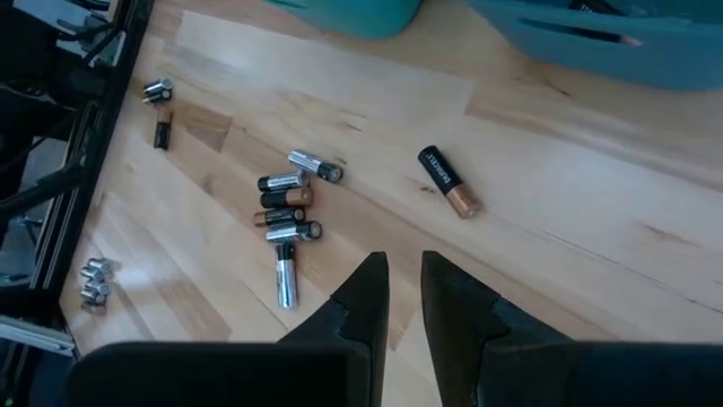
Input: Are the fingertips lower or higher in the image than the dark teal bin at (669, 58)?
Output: In the image, the fingertips appear lower than the dark teal bin at (669, 58).
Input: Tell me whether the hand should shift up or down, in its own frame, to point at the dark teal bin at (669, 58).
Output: It's up in the gripper's frame.
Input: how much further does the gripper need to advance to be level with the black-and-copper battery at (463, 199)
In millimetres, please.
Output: 101 millimetres from the fingertips.
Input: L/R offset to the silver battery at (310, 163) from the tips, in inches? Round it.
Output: Roughly 2 inches to the left.
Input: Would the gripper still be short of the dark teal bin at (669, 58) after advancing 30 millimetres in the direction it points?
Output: yep
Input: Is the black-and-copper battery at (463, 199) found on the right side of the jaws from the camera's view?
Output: yep
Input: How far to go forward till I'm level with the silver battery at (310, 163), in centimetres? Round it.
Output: The silver battery at (310, 163) is 18 centimetres ahead.
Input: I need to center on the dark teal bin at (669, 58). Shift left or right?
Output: The answer is right.
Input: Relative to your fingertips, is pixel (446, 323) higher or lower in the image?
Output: In the image, pixel (446, 323) appears lower than the fingertips.
